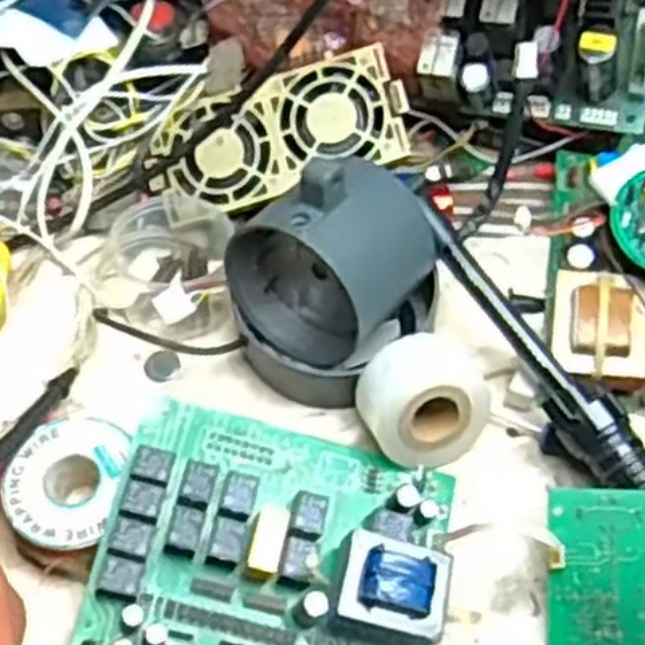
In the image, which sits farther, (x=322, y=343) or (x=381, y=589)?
(x=322, y=343)

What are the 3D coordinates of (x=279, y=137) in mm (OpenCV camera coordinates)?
(-24, -102, 565)

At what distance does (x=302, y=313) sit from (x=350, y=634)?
166 millimetres

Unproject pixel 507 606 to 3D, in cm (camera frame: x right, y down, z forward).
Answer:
(8.9, 13.7, 47.9)

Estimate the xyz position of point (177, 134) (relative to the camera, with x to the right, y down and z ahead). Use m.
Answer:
(-0.081, -0.104, 0.569)

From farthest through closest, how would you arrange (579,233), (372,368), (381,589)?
1. (579,233)
2. (372,368)
3. (381,589)

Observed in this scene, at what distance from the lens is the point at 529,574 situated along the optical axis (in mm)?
481

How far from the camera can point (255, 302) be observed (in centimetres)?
51.7

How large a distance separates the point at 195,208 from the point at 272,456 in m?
0.16

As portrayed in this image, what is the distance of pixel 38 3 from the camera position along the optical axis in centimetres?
58.6

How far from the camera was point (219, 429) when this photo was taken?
0.49m

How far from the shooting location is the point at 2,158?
0.60 meters

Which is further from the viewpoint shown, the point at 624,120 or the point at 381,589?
the point at 624,120

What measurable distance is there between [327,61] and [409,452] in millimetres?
222

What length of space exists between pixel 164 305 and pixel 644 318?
0.24m

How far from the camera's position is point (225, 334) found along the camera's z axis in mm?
550

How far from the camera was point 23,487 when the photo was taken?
47.4cm

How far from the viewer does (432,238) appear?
1.692ft

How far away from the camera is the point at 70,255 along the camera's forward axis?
56.2 cm

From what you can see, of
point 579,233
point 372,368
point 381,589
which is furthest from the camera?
point 579,233

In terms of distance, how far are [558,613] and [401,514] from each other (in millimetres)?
84

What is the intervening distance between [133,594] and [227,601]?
4.4 centimetres

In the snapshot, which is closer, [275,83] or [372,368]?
[372,368]
